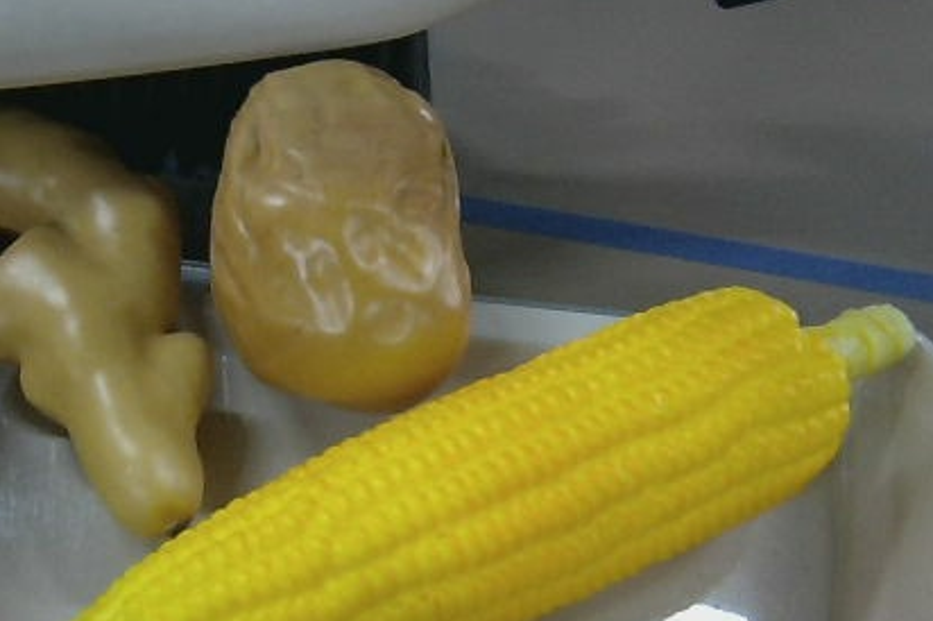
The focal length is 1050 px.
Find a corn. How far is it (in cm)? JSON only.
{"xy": [451, 538], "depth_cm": 18.7}
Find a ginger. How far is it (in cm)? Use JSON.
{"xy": [89, 320], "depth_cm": 21.8}
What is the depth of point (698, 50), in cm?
33.5
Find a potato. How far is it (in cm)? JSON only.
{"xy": [338, 227], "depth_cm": 20.2}
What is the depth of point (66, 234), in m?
0.23
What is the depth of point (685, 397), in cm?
20.0
